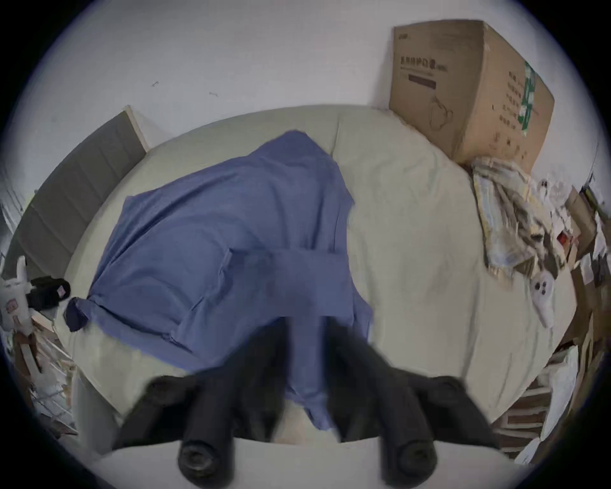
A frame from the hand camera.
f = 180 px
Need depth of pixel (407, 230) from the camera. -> ~25.9 cm
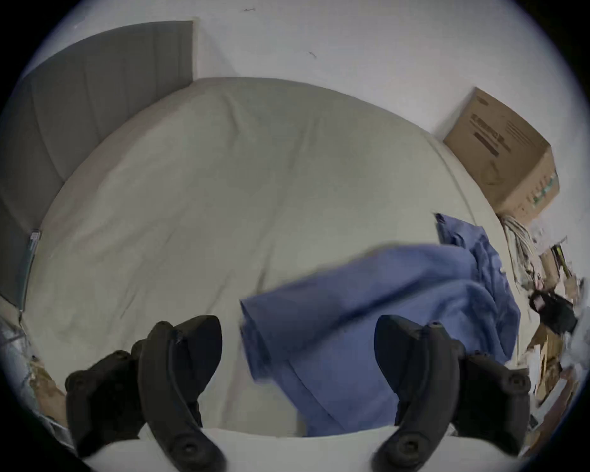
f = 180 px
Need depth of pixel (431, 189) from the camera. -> ~32.4 cm
